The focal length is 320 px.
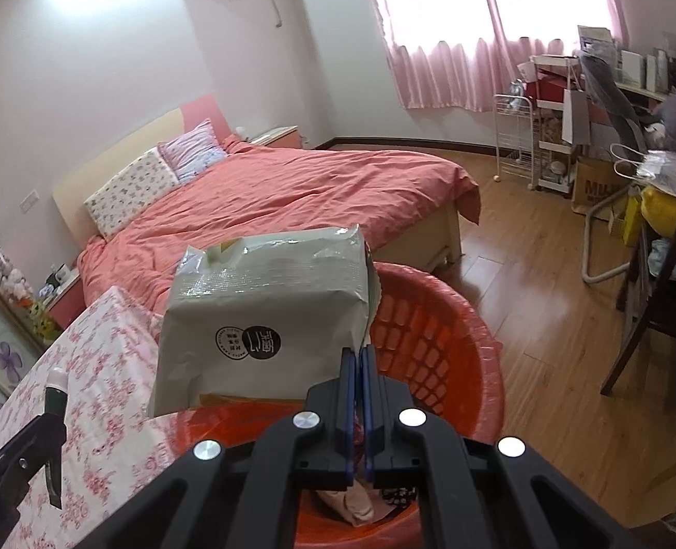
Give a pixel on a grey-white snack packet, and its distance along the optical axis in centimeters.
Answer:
(262,316), 12.4 centimeters

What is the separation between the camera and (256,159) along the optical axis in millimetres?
1826

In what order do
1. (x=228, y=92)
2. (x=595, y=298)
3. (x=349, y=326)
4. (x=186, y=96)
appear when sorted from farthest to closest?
(x=228, y=92), (x=186, y=96), (x=595, y=298), (x=349, y=326)

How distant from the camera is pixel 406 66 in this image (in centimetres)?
204.3

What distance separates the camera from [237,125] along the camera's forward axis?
2443mm

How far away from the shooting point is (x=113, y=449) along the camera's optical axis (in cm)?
21.6

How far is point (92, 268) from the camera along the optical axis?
1.445 metres

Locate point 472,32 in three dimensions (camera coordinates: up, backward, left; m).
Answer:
(1.620, -1.512, -0.852)

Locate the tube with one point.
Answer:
(57, 388)

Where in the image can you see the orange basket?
(443, 347)

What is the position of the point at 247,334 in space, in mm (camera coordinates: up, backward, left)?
(-25, -126, 38)

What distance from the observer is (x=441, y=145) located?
93.33 inches

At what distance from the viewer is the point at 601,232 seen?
1150mm

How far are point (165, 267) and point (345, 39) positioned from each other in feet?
8.095

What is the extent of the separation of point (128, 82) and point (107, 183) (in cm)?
80.6

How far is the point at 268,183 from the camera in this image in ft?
4.655

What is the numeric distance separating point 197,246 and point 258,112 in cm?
194.1

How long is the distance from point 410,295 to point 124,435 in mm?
316

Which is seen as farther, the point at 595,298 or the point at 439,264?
the point at 439,264

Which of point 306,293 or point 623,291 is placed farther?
point 623,291
